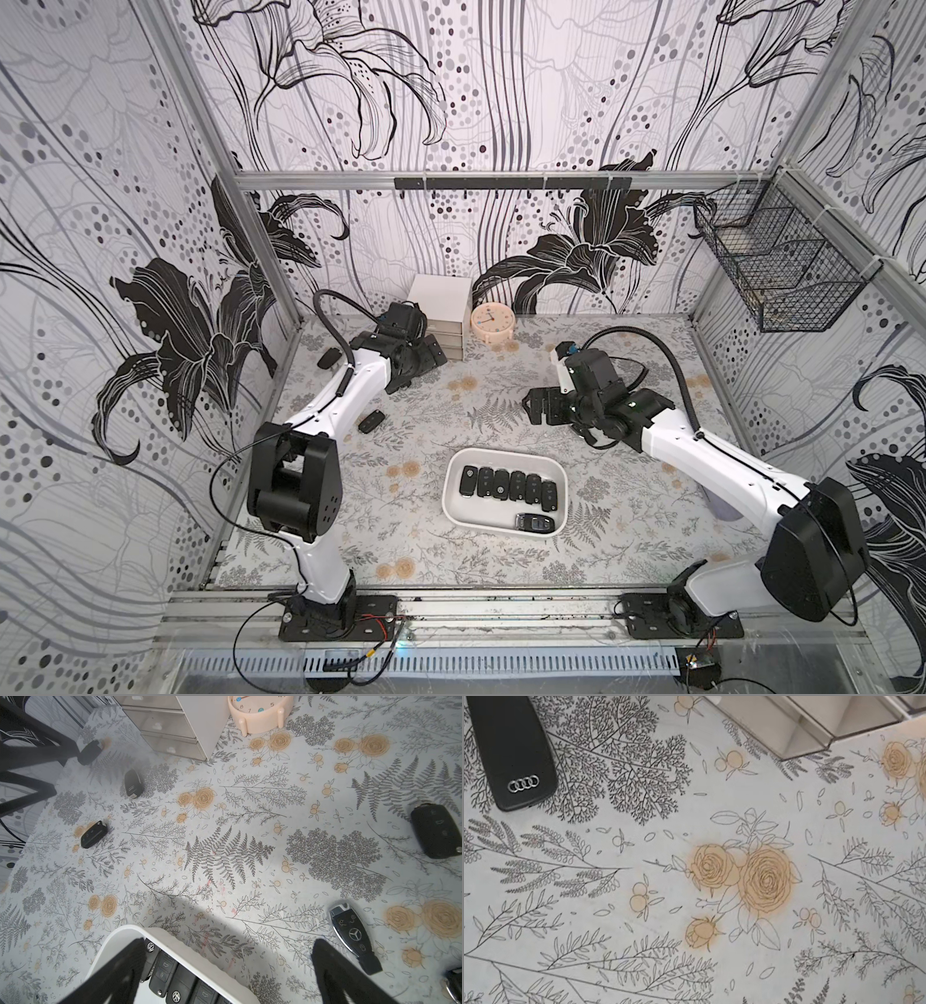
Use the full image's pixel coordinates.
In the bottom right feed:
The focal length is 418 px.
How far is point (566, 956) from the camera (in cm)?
23.6
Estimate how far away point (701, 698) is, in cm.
26.6
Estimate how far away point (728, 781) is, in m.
0.272
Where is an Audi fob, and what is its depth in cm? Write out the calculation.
Pixel: (512, 740)
Endpoints: (476, 746), (542, 726)
Apparent size = sqrt((542 - 476)**2 + (746 - 726)**2) = 69 px
True size ~ 3.4 cm
Distance from the camera = focal length * true size / apparent size = 418 * 3.4 / 69 = 20.6 cm
